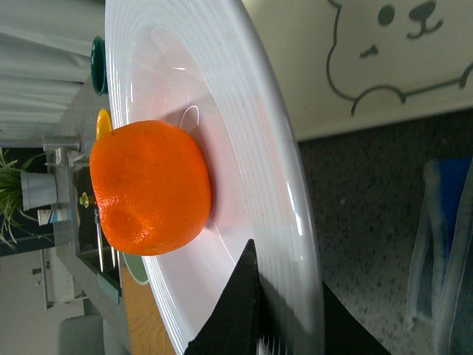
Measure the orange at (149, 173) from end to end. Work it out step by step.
True size ~ 7.1 cm
Edge pixels: (140, 121), (163, 253)
Apparent size = sqrt((163 - 140)**2 + (253 - 121)**2) = 134 px
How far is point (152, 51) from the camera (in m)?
0.152
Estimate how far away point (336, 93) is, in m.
0.188
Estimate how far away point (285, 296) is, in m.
0.066
